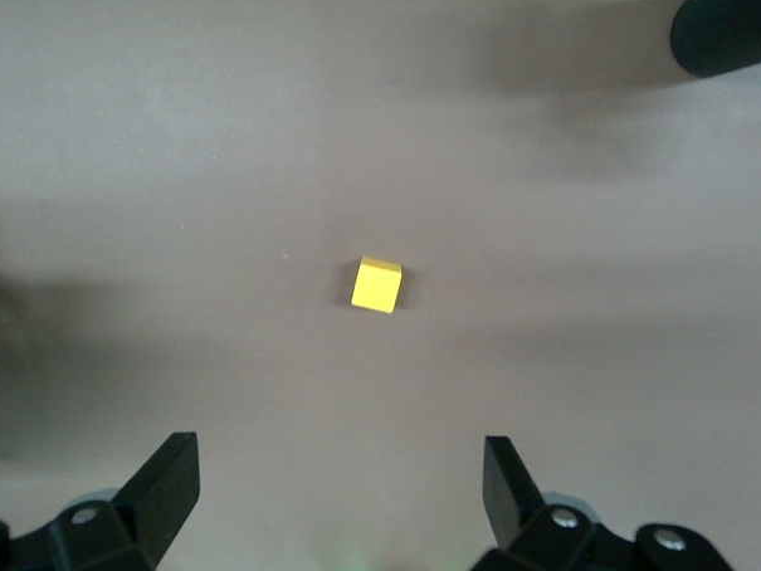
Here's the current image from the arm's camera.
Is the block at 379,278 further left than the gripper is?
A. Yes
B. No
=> B. No
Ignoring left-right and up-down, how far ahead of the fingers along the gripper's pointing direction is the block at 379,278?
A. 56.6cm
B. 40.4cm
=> B. 40.4cm
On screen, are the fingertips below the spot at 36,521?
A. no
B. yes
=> A. no
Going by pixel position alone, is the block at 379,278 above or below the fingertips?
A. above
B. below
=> A. above
